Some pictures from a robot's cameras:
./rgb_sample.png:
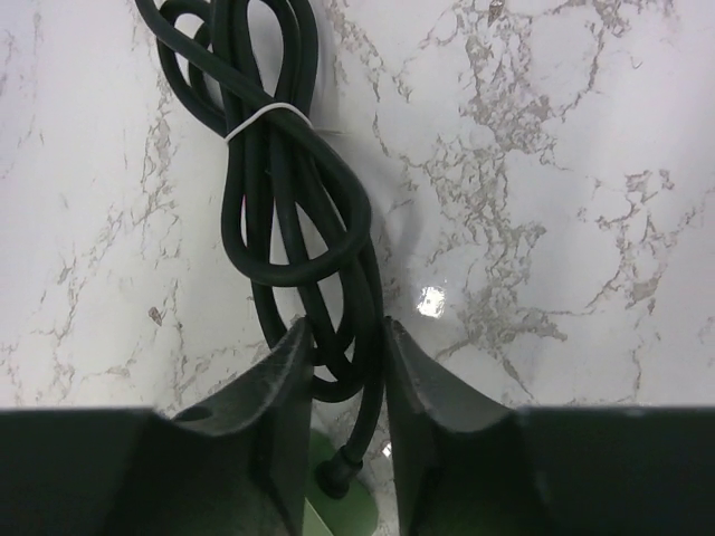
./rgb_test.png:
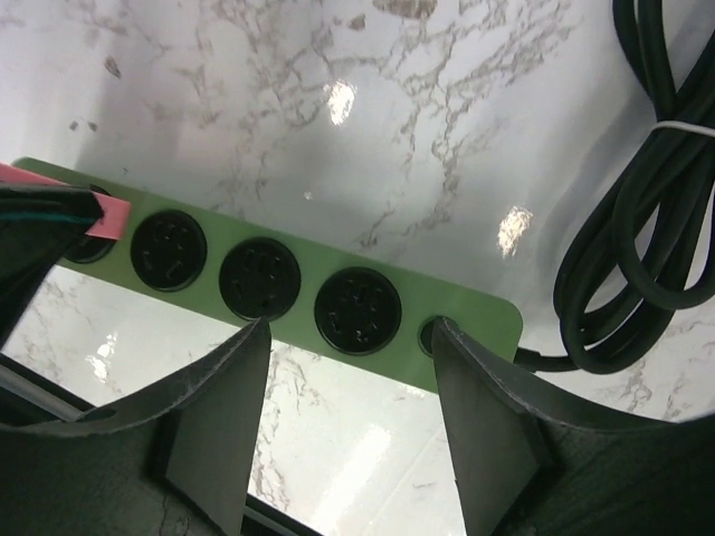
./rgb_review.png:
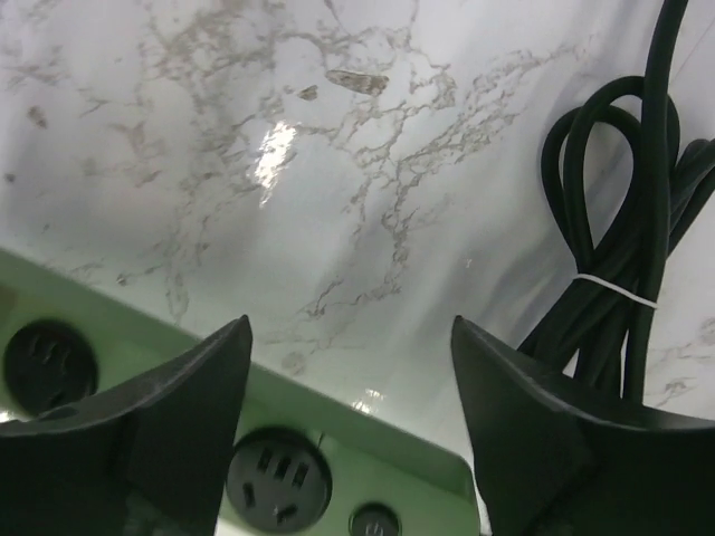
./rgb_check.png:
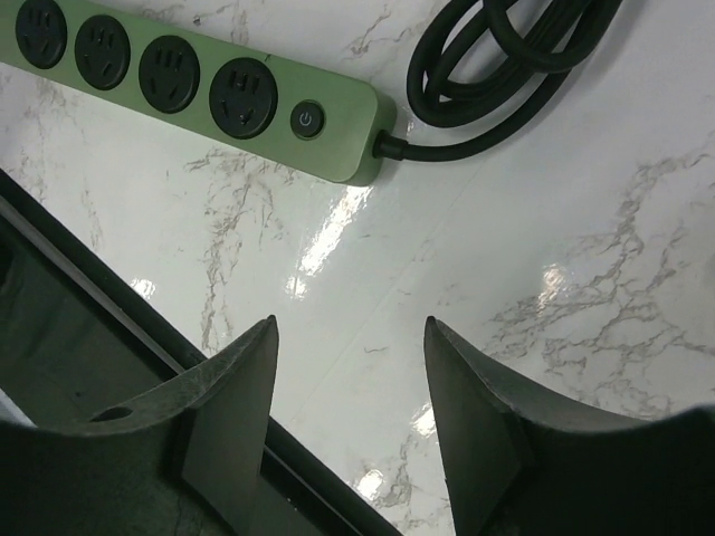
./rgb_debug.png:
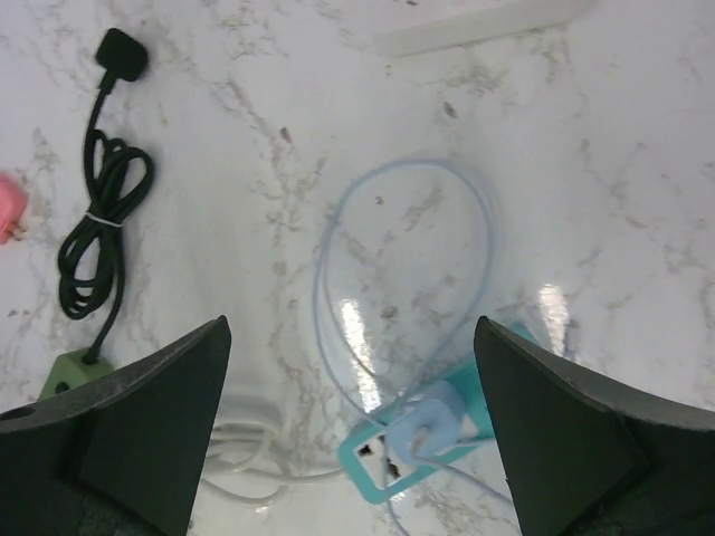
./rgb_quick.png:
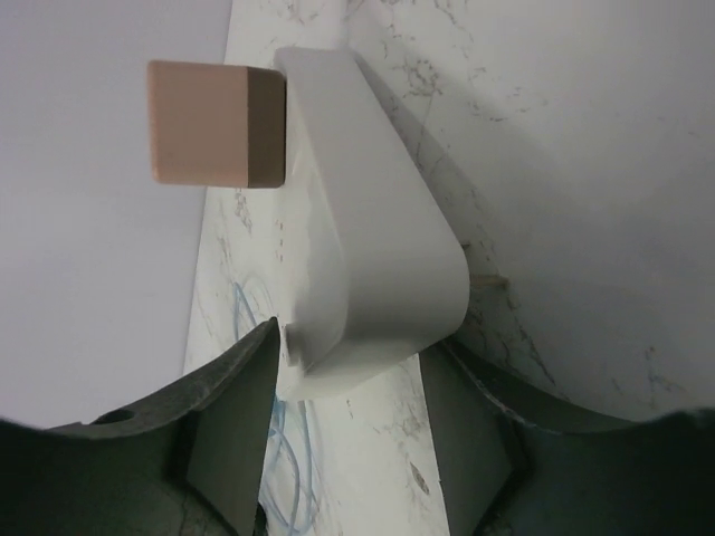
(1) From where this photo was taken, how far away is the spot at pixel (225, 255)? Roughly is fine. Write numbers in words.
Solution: Forty-one centimetres
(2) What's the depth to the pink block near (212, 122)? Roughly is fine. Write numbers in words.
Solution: Fourteen centimetres
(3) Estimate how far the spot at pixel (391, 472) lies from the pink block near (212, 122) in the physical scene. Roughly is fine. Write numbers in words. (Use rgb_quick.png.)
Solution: Fifteen centimetres
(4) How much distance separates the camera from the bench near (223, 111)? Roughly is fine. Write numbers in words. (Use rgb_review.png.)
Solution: Nineteen centimetres
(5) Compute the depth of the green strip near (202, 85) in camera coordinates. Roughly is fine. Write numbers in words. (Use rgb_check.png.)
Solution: Twenty-one centimetres
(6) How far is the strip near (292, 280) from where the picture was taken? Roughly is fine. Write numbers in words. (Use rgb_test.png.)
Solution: Eighteen centimetres
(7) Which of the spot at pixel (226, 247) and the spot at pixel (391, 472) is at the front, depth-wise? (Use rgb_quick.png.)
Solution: The spot at pixel (391, 472)
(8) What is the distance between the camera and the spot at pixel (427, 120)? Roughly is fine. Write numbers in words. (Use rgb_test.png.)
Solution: Twenty centimetres
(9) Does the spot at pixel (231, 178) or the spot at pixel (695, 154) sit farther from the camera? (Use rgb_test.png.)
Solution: The spot at pixel (231, 178)
